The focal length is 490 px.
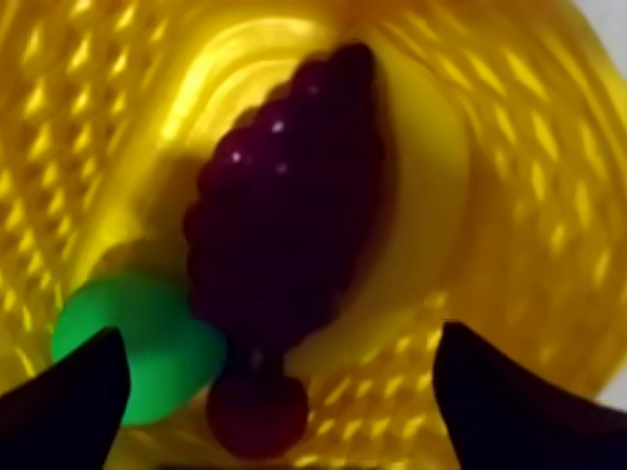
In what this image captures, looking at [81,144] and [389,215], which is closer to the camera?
[81,144]

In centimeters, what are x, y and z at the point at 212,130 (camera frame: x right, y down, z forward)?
(-3.7, -3.8, 17.4)

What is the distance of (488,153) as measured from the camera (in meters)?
0.157

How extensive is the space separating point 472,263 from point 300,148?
0.251 ft

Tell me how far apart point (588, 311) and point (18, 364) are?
7.98 inches

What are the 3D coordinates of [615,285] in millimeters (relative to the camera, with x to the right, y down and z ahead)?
(85, 14, 118)

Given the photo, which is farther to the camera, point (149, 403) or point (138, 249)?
point (138, 249)

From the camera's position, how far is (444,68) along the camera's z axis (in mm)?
146

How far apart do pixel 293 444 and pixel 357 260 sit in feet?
0.283

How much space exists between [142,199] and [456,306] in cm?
12.6

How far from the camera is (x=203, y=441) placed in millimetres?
203

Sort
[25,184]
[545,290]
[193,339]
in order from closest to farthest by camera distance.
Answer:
[25,184], [545,290], [193,339]

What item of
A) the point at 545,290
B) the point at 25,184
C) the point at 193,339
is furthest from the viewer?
the point at 193,339

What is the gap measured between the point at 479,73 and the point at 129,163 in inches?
4.96

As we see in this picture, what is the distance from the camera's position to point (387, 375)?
0.187m

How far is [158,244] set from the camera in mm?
181

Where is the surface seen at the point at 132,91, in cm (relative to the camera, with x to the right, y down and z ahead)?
(-6.0, -4.8, 14.8)

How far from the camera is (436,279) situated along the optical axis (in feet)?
0.577

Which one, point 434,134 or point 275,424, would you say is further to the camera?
point 275,424

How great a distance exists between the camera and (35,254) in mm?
155

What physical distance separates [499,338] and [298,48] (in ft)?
0.403

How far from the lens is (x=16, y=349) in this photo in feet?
0.528

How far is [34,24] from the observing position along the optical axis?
0.290 ft
